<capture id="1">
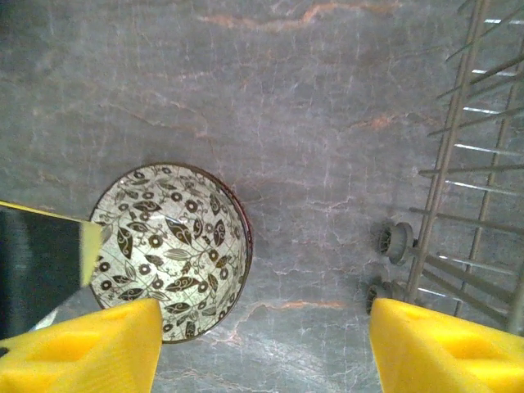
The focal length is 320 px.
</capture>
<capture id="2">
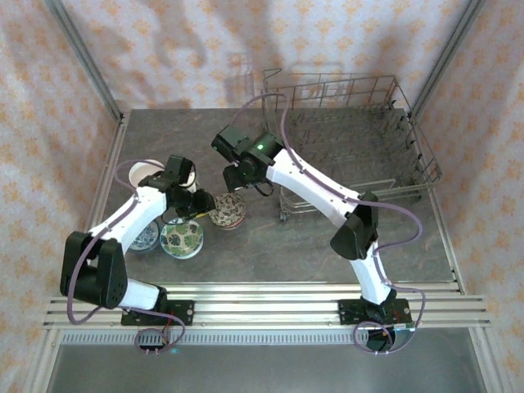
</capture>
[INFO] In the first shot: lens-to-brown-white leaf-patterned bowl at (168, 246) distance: 25.7 cm
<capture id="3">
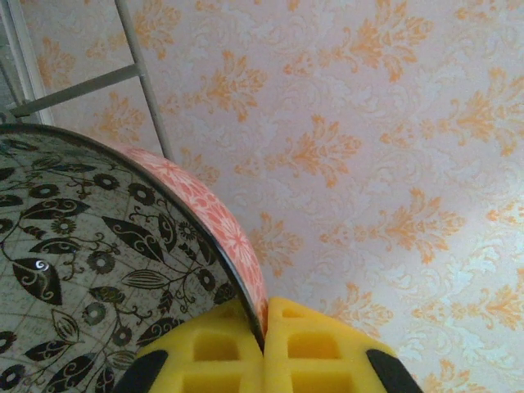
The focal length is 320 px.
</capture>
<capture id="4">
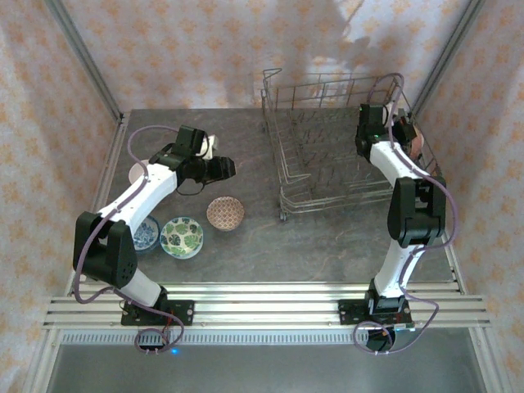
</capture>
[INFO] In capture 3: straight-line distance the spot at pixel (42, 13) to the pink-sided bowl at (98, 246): 31.5 cm
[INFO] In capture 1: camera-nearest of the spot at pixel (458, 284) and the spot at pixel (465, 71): the spot at pixel (465, 71)
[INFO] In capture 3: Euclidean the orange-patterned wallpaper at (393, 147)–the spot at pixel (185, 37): 19.8 cm
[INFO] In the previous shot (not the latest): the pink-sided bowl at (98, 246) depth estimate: 12.4 cm
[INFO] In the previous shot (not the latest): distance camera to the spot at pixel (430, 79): 22.7 cm
